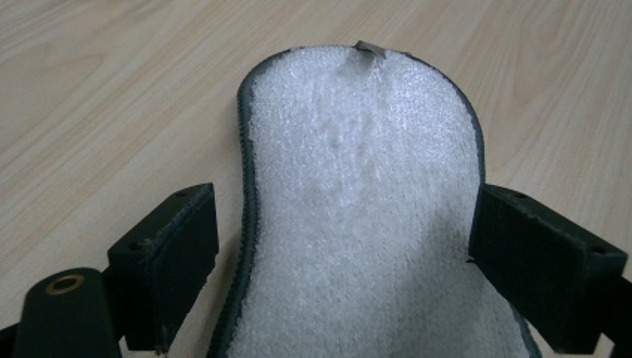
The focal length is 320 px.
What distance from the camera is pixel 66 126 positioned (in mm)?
125

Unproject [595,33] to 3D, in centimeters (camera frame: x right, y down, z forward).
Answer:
(15.9, -8.3, 18.3)

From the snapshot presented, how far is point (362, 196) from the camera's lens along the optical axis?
0.355 ft

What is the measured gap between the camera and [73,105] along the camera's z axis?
0.13m

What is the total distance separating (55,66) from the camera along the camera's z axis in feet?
0.45

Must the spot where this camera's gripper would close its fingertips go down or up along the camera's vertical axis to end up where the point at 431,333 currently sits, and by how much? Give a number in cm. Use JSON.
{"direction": "down", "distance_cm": 3.2}

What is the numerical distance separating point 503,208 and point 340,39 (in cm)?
11.6

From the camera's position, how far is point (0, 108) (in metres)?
0.13

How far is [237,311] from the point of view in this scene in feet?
0.30

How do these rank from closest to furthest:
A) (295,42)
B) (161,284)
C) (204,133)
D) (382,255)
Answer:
(161,284) < (382,255) < (204,133) < (295,42)

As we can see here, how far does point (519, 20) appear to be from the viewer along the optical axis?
0.18 meters

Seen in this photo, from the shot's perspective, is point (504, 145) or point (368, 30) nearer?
point (504, 145)

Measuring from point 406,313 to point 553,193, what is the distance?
0.10 m

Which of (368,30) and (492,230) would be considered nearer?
(492,230)

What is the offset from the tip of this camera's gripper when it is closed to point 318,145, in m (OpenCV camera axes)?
(-0.009, -0.019, 0.001)

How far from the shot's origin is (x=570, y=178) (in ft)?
0.46

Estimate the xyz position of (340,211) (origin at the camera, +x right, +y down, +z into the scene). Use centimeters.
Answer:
(0.8, 1.0, 10.5)

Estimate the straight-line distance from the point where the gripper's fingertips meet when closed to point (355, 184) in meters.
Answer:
0.008

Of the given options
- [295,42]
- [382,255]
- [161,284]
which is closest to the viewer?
[161,284]

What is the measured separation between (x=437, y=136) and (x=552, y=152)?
0.07 m

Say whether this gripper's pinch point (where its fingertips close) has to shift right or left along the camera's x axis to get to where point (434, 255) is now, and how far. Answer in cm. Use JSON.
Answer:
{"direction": "right", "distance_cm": 2.3}

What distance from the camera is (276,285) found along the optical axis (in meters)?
0.10

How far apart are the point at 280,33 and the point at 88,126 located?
93mm

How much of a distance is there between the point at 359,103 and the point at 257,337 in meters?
0.09

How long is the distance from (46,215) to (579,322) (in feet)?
0.50

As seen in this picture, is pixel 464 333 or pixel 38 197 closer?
pixel 464 333

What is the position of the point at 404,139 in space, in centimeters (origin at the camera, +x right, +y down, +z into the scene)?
(3.2, -1.5, 11.8)
